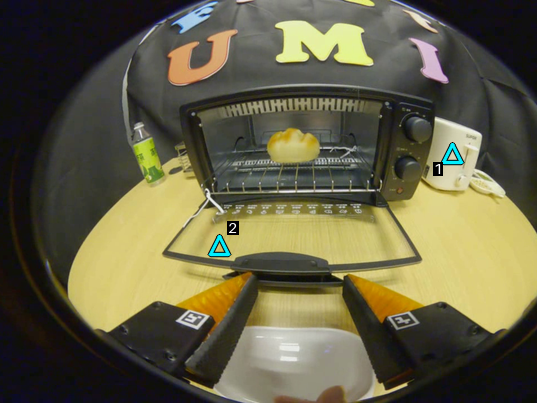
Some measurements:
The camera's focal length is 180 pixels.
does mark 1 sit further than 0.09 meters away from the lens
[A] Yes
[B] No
A
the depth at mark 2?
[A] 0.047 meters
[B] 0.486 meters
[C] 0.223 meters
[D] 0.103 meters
C
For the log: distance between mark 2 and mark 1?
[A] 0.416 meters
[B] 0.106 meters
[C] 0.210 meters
A
